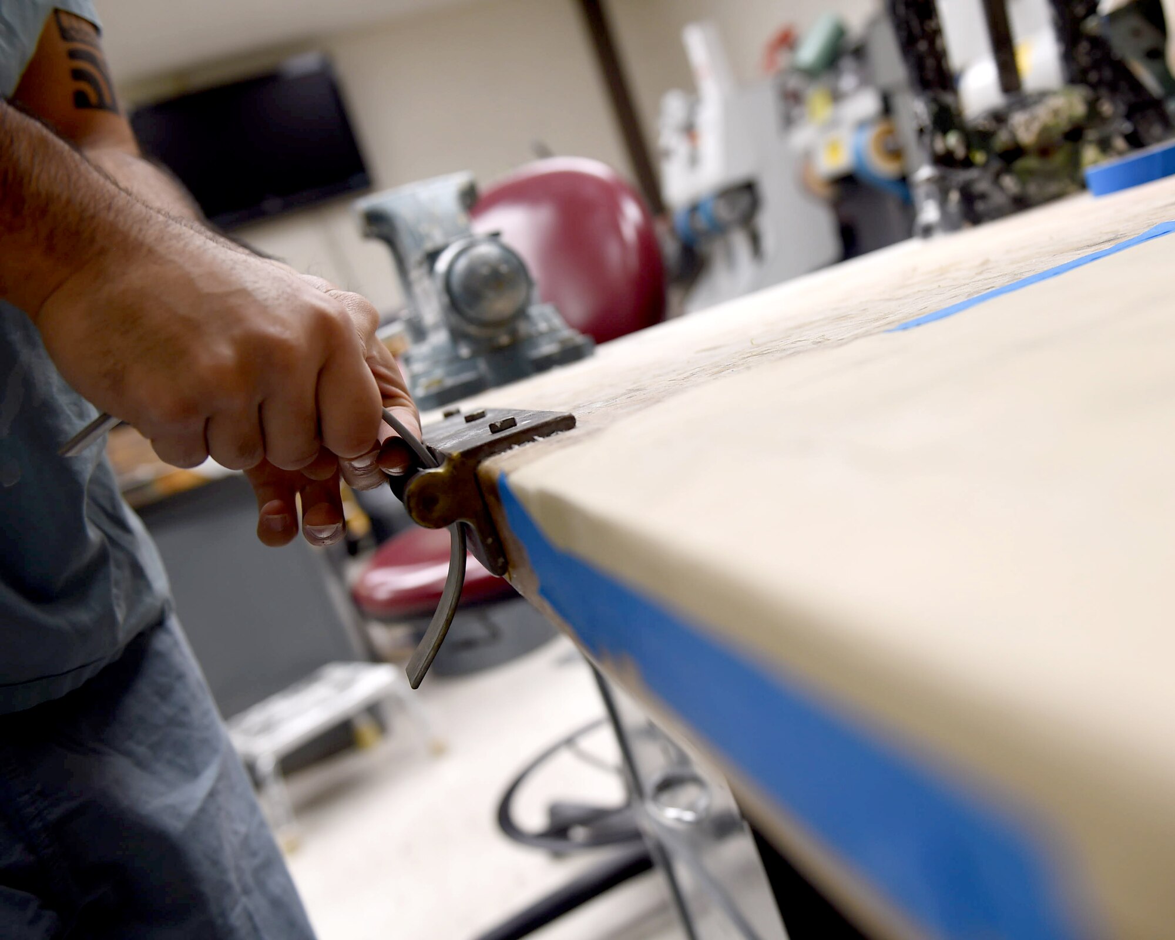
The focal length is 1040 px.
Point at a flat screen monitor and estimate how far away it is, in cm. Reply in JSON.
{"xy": [257, 142], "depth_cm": 375.3}
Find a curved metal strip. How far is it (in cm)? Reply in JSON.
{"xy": [451, 579], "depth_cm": 48.7}
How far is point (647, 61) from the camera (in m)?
4.298
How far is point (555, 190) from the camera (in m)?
1.315
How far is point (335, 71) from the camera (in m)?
3.850
